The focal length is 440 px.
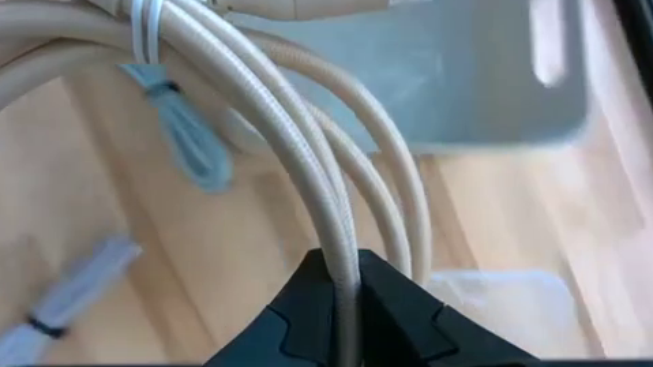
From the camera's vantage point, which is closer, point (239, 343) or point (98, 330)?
point (239, 343)

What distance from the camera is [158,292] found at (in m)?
0.235

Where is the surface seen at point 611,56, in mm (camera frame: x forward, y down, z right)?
(368, -102, 230)

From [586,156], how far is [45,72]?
369 millimetres

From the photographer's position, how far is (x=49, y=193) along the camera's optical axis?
0.723 feet

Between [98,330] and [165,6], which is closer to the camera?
[165,6]

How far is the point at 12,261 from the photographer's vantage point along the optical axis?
0.212m

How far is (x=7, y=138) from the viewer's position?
0.708ft

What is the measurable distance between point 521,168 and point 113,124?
27.4 cm

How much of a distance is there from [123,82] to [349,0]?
0.178m

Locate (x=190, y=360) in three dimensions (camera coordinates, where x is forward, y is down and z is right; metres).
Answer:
(0.239, 0.098, -0.076)

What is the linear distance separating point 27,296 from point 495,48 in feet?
1.012

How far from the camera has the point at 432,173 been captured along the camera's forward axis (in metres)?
0.302

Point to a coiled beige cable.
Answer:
[261, 97]

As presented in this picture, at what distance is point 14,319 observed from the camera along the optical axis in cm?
21.1

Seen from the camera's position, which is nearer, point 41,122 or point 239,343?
point 239,343

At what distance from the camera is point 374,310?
85mm

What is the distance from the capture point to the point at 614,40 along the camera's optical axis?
1.213ft
